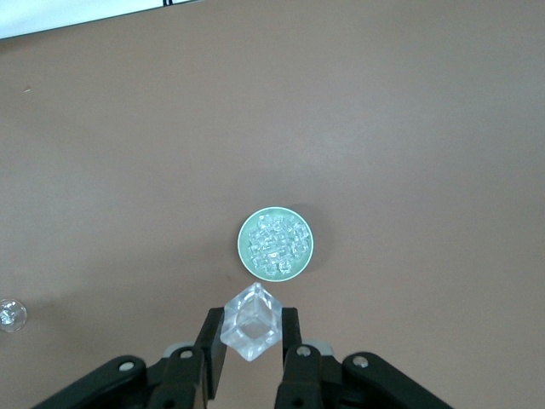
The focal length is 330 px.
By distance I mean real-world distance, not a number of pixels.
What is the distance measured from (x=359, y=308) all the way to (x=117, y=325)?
48.4 cm

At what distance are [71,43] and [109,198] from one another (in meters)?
0.305

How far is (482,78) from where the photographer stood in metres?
0.608

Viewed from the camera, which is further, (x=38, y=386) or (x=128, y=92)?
(x=38, y=386)

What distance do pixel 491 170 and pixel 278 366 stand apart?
559mm

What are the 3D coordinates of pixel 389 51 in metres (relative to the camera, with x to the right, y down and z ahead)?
(0.215, -0.288, 0.611)

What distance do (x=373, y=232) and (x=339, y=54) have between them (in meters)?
0.340

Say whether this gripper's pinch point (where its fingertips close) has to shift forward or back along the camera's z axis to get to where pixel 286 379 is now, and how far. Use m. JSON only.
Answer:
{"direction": "back", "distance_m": 0.070}

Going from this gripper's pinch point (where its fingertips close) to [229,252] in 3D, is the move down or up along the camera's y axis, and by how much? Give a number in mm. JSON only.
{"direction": "down", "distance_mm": 31}

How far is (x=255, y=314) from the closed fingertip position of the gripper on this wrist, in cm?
1.2

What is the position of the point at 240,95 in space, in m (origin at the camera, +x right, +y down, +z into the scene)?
(-0.064, -0.210, 0.624)

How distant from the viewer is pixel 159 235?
646 mm

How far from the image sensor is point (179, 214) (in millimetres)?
642

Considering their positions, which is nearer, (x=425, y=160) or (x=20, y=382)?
(x=425, y=160)

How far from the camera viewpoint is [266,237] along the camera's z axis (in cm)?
60.7

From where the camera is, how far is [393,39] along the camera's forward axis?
609 millimetres

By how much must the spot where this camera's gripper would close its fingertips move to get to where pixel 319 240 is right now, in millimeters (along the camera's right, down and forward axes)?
(98, 7, 472)

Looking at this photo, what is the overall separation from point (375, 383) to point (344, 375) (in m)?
0.013

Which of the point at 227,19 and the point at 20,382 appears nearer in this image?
the point at 227,19

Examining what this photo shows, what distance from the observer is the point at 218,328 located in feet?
0.464

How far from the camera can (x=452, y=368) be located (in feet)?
2.110

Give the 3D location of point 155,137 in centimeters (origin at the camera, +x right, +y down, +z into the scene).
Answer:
(-23.0, -13.2, 63.4)

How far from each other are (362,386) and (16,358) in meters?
0.837

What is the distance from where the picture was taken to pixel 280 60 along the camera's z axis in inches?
24.33

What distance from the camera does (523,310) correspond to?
63.2 centimetres
